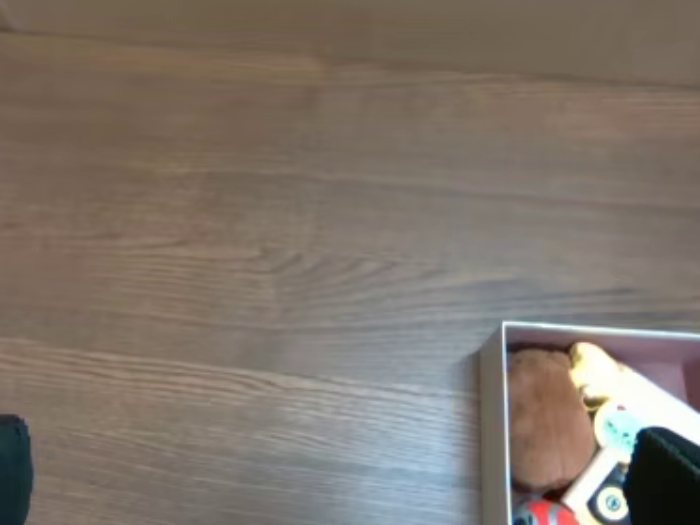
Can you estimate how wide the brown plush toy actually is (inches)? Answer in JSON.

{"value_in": 2.5}

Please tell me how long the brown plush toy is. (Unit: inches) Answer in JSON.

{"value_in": 4.1}

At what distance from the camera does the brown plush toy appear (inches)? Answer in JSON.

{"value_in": 18.5}

